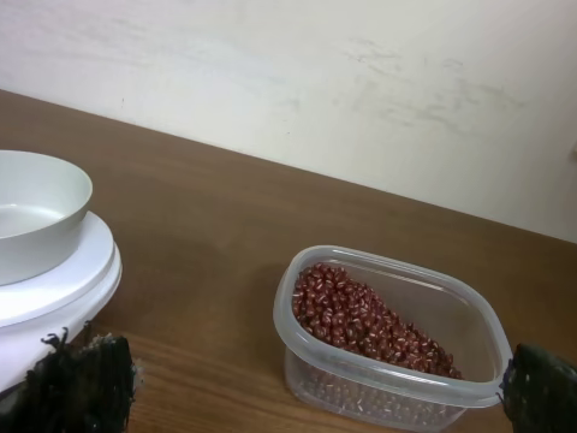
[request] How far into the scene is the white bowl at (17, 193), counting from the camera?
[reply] 30.7 centimeters
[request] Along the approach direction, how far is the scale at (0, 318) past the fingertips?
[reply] 11.4 centimeters
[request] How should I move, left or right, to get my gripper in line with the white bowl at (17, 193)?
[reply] left
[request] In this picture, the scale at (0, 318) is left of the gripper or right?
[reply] left
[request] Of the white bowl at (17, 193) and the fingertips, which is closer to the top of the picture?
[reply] the white bowl at (17, 193)
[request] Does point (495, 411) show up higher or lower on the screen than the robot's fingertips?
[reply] lower
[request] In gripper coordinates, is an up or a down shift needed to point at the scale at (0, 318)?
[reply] down
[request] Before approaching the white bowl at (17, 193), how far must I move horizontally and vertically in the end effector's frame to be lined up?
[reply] 24.6 centimeters left / 4.0 centimeters down
